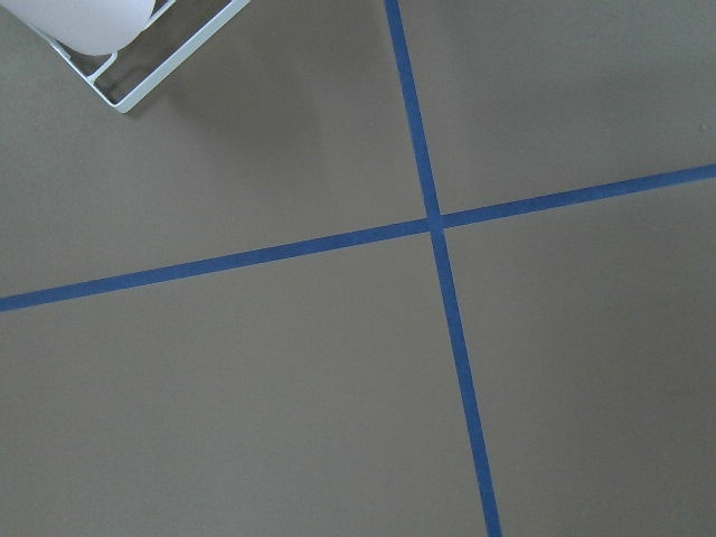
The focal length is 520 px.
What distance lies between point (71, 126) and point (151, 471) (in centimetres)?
24.9

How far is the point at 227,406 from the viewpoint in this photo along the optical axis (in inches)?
14.34

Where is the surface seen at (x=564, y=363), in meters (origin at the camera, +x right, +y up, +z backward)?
(0.145, -0.065, -0.367)

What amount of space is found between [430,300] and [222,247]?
0.496 feet

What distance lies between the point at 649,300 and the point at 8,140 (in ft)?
1.534

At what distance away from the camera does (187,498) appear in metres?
0.363

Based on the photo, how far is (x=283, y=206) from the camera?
367 mm

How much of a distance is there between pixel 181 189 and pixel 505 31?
25.6cm

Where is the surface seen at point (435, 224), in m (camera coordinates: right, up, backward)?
(0.055, 0.033, -0.368)

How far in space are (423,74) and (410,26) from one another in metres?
0.036

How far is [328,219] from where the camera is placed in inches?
14.47

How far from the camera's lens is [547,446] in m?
0.366

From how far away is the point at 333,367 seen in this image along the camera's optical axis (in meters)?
0.365

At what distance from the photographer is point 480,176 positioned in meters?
0.369

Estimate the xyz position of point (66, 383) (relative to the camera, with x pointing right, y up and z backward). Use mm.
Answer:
(-204, -78, -363)

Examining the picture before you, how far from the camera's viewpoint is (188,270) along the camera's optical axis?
366 mm

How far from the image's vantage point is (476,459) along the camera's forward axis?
0.365 m

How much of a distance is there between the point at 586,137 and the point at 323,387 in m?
0.258
